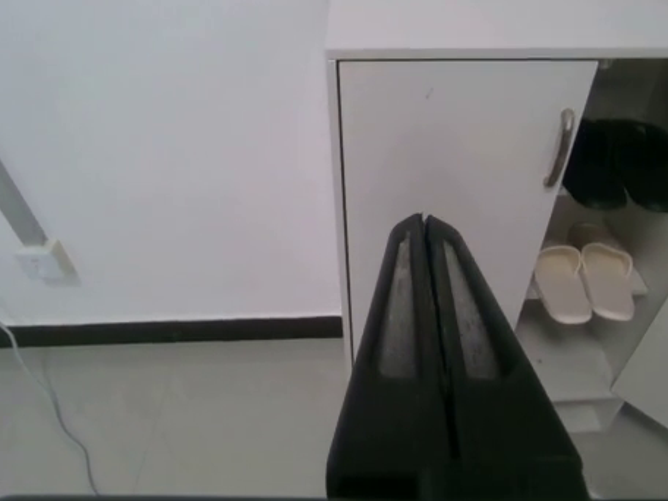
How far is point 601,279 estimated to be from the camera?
776mm

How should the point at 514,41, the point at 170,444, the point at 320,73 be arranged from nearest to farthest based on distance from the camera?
1. the point at 514,41
2. the point at 320,73
3. the point at 170,444

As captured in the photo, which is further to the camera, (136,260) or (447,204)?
(136,260)

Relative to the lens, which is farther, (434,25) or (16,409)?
(16,409)

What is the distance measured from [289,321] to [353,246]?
1.922ft

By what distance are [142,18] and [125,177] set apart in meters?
0.284

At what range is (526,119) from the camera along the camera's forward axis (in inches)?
18.83

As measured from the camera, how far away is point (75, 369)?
1.153 metres

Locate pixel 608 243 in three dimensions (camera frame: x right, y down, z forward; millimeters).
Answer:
(483, -12, 800)

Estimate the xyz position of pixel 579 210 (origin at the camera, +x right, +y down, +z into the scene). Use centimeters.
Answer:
(46.5, -7.7, 86.9)

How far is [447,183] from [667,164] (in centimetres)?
36.6

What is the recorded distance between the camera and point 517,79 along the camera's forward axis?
1.474ft

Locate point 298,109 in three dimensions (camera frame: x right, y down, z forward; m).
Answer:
(-0.056, -0.229, 0.792)

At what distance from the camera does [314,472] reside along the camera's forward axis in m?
0.958

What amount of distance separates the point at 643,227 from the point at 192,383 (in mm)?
964

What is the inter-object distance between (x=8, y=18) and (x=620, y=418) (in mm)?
1313

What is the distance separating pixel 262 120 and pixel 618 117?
23.71 inches

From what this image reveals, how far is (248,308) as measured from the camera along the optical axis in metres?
1.120

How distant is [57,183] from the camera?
901mm

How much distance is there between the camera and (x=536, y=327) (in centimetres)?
98.6

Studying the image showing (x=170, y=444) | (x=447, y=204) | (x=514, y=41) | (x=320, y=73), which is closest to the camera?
(x=514, y=41)

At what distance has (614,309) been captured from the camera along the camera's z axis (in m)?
0.723
